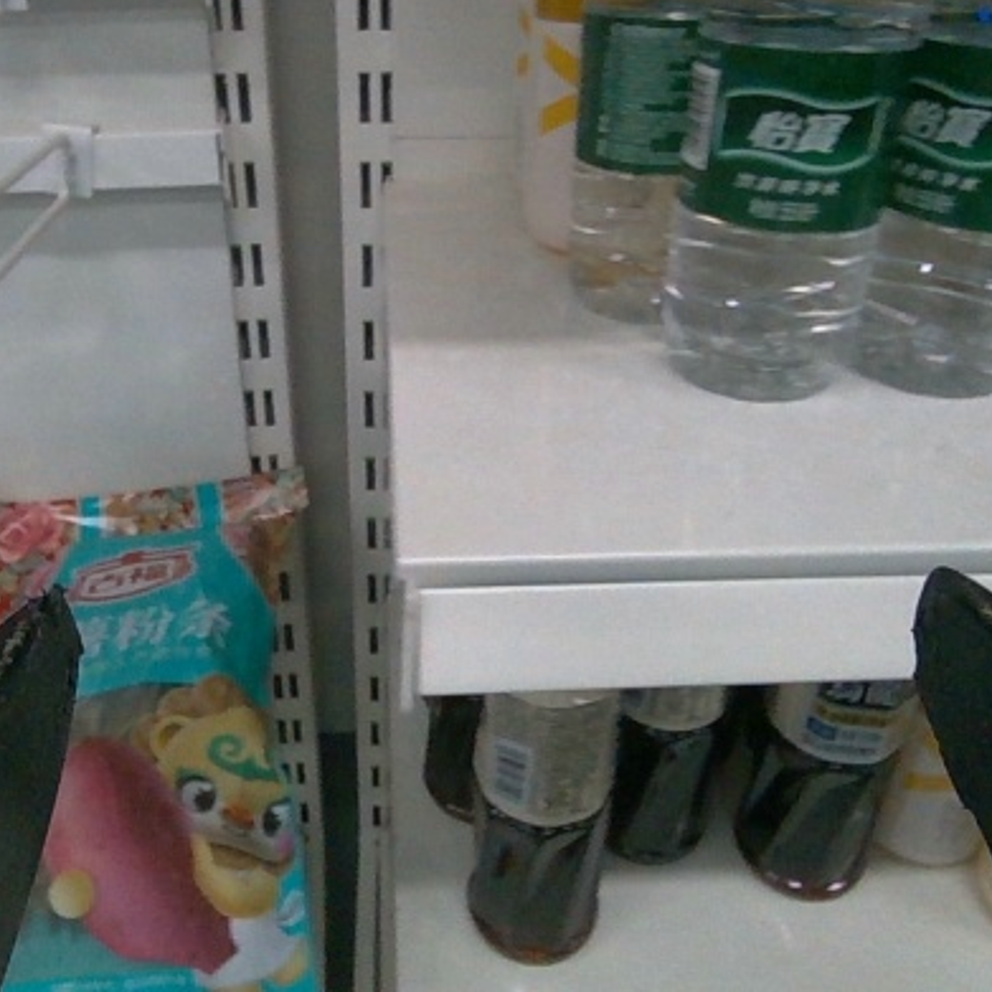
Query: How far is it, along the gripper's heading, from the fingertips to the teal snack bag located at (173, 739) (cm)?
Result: about 25.2 centimetres
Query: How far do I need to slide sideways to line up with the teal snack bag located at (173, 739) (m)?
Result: left 0.113 metres
